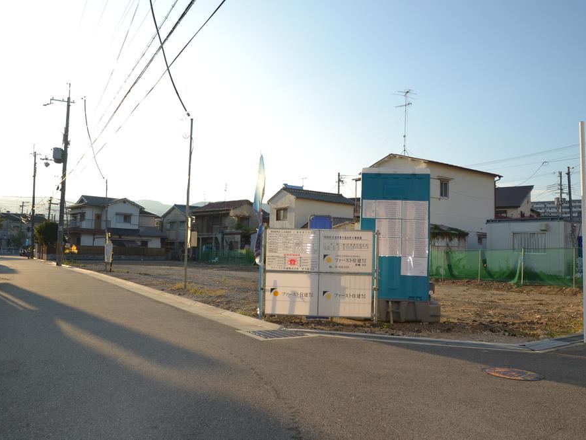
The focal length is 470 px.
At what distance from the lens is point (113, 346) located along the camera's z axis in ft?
24.1

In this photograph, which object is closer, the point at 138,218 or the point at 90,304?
the point at 90,304

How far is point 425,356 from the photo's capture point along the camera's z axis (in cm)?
723

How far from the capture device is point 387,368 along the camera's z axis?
21.0 feet

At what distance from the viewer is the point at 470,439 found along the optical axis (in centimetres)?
395

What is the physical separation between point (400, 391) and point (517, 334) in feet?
17.8

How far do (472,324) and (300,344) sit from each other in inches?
192

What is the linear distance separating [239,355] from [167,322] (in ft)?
11.8

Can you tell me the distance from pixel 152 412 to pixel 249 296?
11931 mm

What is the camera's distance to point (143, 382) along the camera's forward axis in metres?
5.40

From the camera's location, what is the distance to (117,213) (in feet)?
204

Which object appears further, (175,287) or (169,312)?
(175,287)

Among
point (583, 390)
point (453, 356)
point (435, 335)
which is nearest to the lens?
point (583, 390)

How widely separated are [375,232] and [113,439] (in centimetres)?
727

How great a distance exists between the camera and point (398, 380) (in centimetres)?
576

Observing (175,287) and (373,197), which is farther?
(175,287)

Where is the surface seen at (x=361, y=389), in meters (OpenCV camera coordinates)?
(0.78, 1.91, 5.34)

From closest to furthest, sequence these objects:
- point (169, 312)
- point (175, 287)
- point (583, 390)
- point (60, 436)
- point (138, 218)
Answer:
1. point (60, 436)
2. point (583, 390)
3. point (169, 312)
4. point (175, 287)
5. point (138, 218)

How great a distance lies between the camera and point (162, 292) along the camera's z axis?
57.2 feet

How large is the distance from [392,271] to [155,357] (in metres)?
5.67

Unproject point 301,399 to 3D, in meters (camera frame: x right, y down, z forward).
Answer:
(0.09, 1.86, 4.91)

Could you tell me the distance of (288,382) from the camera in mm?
5570

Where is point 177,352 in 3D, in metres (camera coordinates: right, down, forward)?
(-1.71, 1.97, 7.05)
